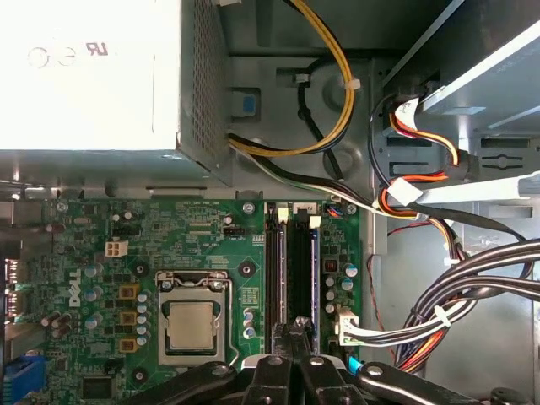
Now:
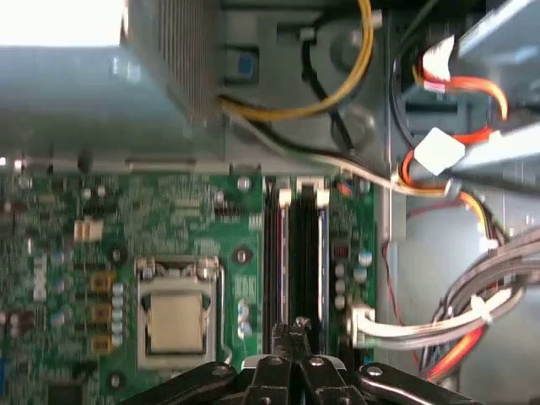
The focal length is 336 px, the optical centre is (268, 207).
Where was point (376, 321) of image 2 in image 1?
[360, 325]
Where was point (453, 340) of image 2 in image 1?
[420, 340]
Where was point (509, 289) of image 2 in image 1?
[464, 301]
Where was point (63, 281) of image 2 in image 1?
[95, 291]
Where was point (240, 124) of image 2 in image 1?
[244, 157]
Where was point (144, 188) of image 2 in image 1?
[163, 212]
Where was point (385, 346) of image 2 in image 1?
[367, 345]
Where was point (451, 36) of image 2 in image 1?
[416, 98]
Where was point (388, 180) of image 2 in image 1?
[370, 205]
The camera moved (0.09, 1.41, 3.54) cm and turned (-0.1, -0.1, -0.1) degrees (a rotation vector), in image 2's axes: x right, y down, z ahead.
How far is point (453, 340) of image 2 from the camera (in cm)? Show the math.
In image 1: (420, 340)
Lens distortion: small
Without the rotation = (420, 340) rotated by (0.1, 0.1, 0.1) degrees = (420, 340)
Shift in x = 420 - 453 = -33 px
Pixels from centre = 420 - 268 = 152 px
Depth = (focal length × move right - pixels from centre × move ahead) / shift = (336 × 0.09 - 152 × 3.54) / (-33) = (30.24 - 538.08) / (-33) = -507.84 / (-33) = 15.4 cm
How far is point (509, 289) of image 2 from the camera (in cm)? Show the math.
In image 1: (464, 301)
Lens distortion: small
Without the rotation = (464, 301) rotated by (0.1, 0.1, 0.1) degrees = (465, 301)
Shift in x = 465 - 509 = -44 px
Pixels from centre = 465 - 268 = 197 px
Depth = (focal length × move right - pixels from centre × move ahead) / shift = (336 × 0.09 - 197 × 3.54) / (-44) = (30.24 - 697.38) / (-44) = -667.14 / (-44) = 15.2 cm
